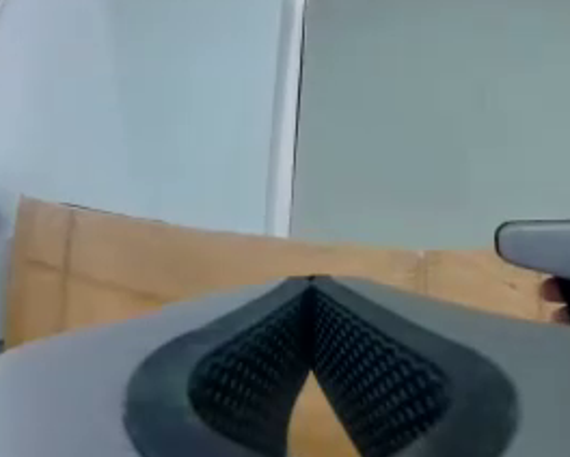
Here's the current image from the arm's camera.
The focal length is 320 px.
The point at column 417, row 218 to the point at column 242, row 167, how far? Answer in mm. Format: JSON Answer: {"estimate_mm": 579}
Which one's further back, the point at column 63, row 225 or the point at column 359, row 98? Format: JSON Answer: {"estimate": "point at column 63, row 225"}
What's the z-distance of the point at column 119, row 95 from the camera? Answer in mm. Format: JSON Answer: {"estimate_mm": 1161}
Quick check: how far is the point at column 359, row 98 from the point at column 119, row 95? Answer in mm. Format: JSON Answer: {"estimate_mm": 950}
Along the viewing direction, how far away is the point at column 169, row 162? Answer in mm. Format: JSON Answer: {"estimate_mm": 1095}
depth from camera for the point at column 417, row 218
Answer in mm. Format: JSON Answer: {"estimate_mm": 1013}
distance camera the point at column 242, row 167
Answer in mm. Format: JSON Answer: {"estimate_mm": 1004}
